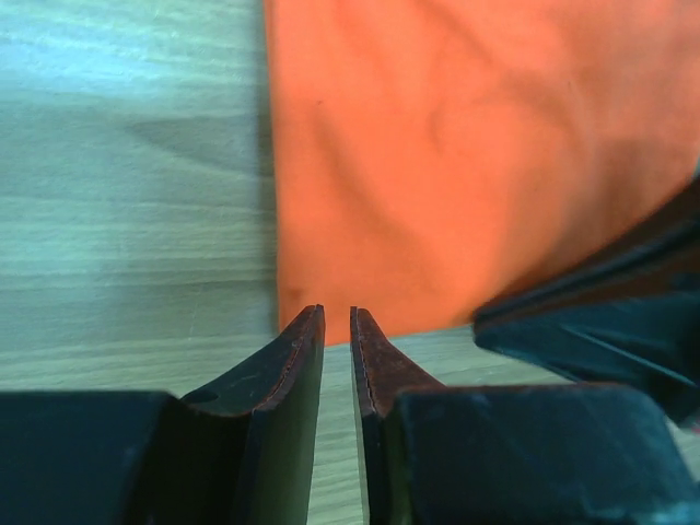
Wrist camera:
proximity winner the point at 197,401 vs the point at 112,72 - The point at 197,401
the point at 394,354 depth from viewpoint - 4 in
range to the point at 628,151 - 8 in
depth of the point at 413,251 - 7 in
the point at 91,54 depth from viewpoint - 5 in
sensor-to-point at 42,368 distance - 6 in
straight-line distance the point at 91,54 to the point at 394,354 - 5 in
